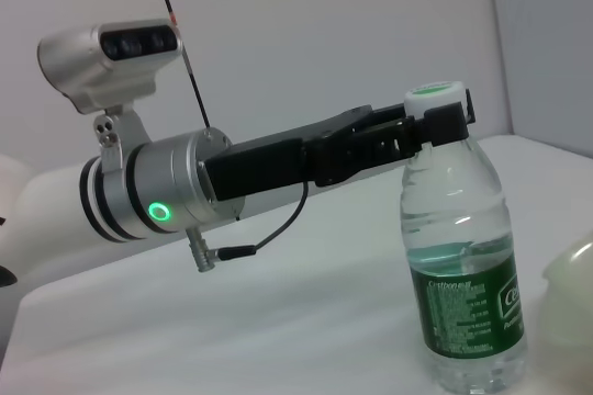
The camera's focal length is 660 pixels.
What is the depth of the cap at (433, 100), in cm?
33.5
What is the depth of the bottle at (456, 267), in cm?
36.5
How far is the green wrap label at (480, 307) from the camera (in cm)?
37.3
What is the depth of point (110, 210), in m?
0.403
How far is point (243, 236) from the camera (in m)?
0.721
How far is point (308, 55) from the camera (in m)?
0.758
